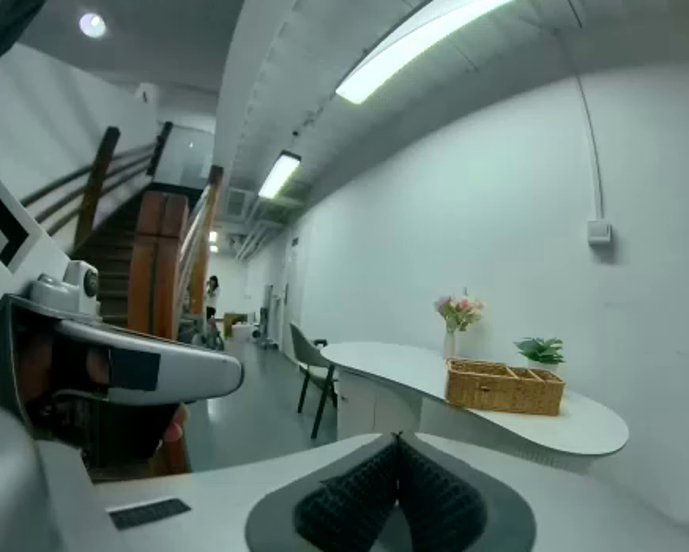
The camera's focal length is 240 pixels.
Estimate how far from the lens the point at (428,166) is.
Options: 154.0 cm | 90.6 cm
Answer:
154.0 cm
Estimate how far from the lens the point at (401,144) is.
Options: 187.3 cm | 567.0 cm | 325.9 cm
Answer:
187.3 cm
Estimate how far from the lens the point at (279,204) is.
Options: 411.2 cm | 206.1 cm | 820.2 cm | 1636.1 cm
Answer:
411.2 cm
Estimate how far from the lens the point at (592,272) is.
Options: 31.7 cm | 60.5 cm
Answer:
60.5 cm
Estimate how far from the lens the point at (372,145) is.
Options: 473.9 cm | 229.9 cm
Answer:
229.9 cm
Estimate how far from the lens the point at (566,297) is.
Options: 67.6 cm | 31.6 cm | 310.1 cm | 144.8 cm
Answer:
67.6 cm
